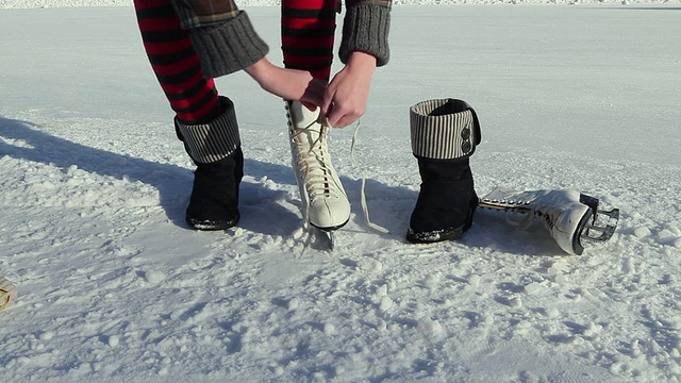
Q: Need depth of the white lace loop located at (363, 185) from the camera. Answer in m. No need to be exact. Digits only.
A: 2.0
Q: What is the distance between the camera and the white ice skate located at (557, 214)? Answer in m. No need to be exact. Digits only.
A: 1.9
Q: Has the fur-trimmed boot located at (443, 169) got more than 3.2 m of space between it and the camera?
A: No
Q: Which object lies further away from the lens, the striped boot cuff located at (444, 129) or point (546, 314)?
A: striped boot cuff located at (444, 129)
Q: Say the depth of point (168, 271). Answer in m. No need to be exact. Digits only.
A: 1.9
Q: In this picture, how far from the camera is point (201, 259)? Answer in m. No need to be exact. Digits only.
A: 1.9
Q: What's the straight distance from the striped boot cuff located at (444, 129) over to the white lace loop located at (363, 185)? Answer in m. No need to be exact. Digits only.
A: 0.2
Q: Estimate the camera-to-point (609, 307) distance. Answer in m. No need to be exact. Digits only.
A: 1.7
